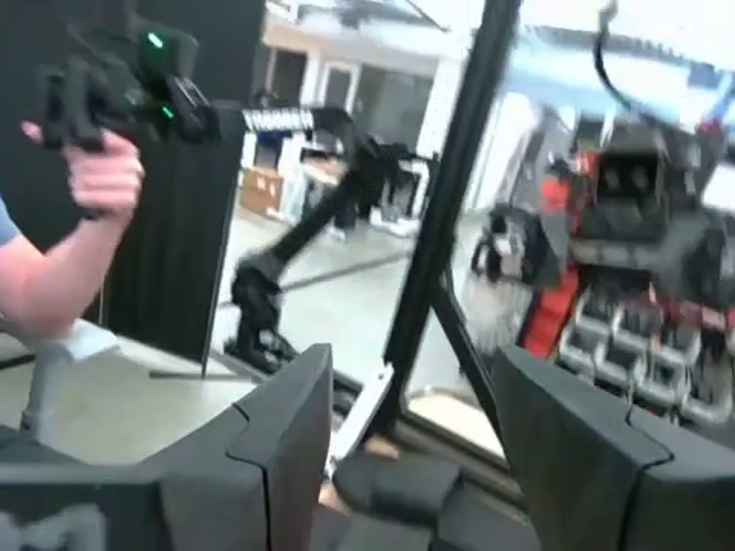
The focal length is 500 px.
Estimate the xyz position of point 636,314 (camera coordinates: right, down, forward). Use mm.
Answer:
(1059, 154, 1956)

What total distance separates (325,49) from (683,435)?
542.4 cm

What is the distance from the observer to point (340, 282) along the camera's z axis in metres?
3.617

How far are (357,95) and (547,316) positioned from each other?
3426 mm

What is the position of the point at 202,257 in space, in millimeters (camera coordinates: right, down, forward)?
(-660, -70, 1982)

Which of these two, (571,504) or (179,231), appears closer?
(571,504)

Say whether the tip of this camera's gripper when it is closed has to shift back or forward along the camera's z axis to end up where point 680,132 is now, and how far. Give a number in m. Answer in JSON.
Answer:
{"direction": "forward", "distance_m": 0.289}

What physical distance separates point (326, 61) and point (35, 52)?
3.563m

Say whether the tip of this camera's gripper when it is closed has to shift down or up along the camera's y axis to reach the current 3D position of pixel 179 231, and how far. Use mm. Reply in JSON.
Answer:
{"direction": "up", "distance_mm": 194}

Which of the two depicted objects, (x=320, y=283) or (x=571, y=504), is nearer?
(x=571, y=504)

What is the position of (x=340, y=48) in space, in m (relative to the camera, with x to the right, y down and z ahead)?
(-0.269, -2.264, 4.942)

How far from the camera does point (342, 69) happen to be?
4993 millimetres

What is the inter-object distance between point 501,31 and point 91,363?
2.026 m

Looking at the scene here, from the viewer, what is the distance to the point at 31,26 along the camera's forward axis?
69.18 inches

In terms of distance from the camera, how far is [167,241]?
2008 mm

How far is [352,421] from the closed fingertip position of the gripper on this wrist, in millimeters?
528

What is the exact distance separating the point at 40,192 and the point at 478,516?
201.9 cm

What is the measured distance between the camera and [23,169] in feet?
6.039

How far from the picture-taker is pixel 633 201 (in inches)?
14.26

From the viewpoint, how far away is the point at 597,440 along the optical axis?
2.60 inches

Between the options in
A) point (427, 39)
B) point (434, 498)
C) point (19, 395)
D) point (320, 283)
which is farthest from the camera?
point (427, 39)

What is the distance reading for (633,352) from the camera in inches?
77.45

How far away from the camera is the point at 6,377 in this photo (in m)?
1.785

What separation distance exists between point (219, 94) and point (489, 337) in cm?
198.4

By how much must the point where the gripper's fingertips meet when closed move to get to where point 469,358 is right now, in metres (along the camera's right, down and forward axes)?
(0.113, 0.081, 0.490)

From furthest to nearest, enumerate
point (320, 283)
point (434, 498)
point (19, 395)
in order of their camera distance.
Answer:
1. point (320, 283)
2. point (19, 395)
3. point (434, 498)

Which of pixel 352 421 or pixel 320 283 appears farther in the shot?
pixel 320 283
